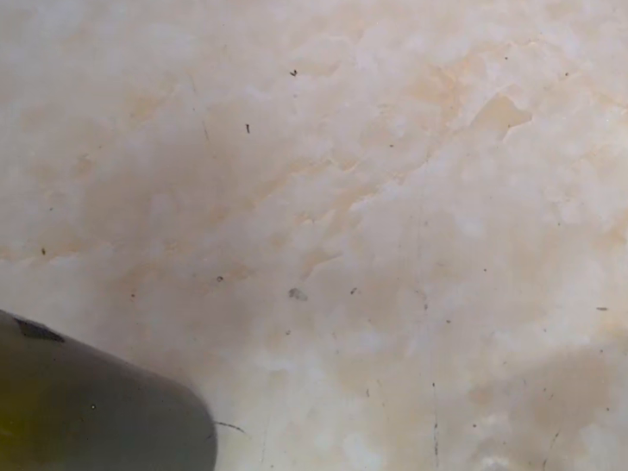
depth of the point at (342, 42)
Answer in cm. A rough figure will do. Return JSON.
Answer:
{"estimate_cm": 42}
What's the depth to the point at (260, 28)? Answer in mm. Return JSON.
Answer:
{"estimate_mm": 440}
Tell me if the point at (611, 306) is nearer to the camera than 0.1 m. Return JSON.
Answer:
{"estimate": false}
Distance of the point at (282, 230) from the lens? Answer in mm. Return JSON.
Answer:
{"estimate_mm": 380}
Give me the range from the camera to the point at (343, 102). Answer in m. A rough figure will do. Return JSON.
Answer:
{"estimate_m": 0.41}
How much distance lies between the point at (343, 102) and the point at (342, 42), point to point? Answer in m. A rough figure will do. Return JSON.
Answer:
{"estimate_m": 0.05}
